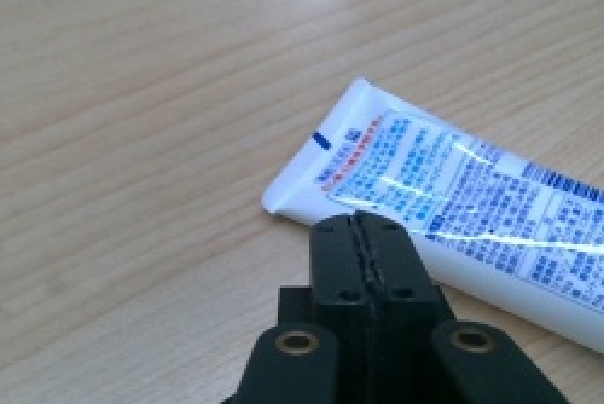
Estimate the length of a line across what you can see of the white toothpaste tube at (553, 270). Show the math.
Real size ≈ 3.9 cm
Opposite edges: (533, 319), (589, 188)
Size in pixels = √((589 − 533)² + (319 − 188)²) = 142 px
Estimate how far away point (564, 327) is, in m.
0.141
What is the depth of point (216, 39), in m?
0.206
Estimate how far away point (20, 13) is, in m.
0.210
